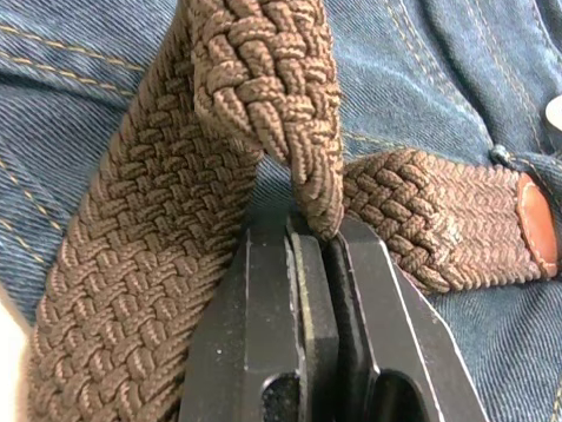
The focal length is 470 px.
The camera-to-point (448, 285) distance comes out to 0.100 meters.
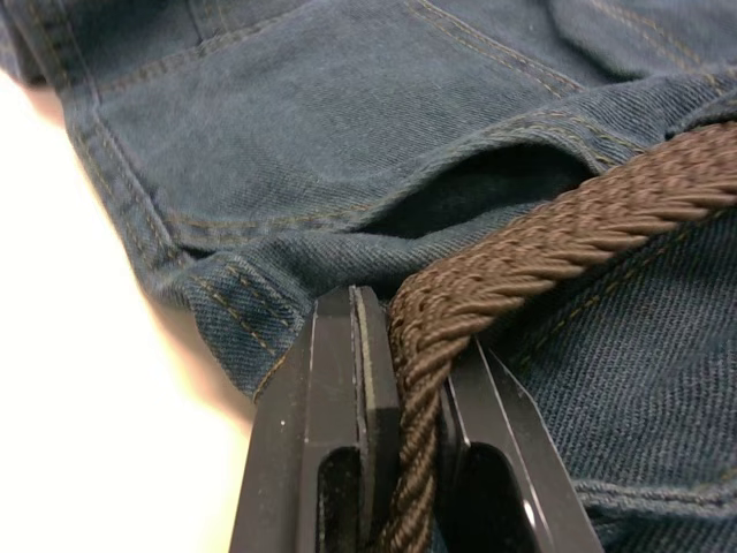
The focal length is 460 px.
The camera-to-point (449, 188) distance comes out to 0.105 meters.
